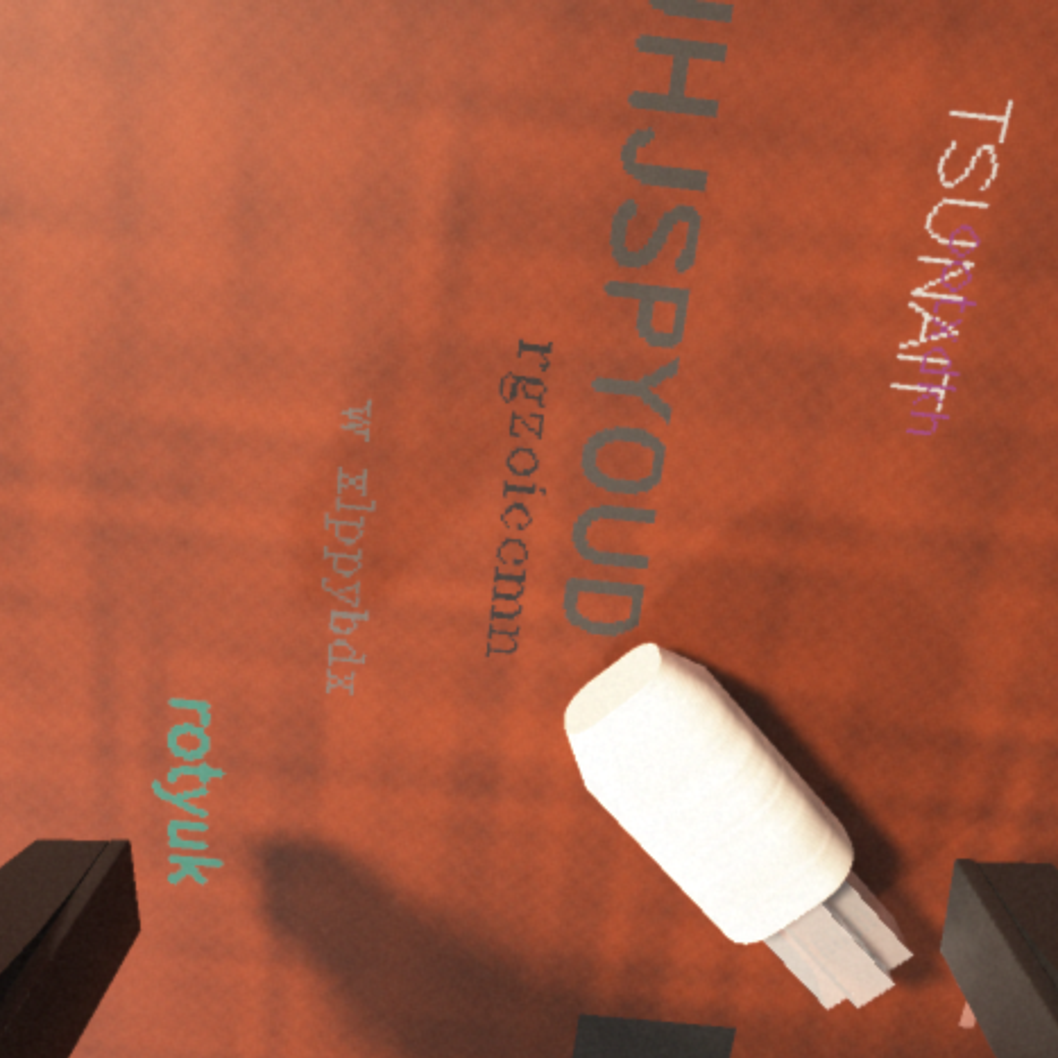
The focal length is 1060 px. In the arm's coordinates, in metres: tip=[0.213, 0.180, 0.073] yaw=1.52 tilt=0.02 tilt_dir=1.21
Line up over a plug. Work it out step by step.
Plug: at (732, 821)
Where the gripper would land: (537, 790)
Error right in the picture ≈ 0.020 m
Error up in the picture ≈ 0.005 m, ignoring height (the point only appears below the landing spot because of the viewpoint)
Picture right, in the arm's axes = (cos(yaw), sin(yaw)) = (cos(1.52), sin(1.52)) = (0.051, 0.999)
Picture up, in the arm's axes = (-sin(yaw), cos(yaw)) = (-0.999, 0.051)
Move = error right × picture right + error up × picture up = 0.020 × (0.051, 0.999) + 0.005 × (-0.999, 0.051) = (-0.004, 0.020) m
Target = tip + move = (0.213, 0.180) + (-0.004, 0.020) = (0.209, 0.200) m
Distance to move = √((-0.004)² + 0.020²) = 0.02040 m
Already lined up (within 0.02 m)? 0.02040 ≥ 0.02, so no
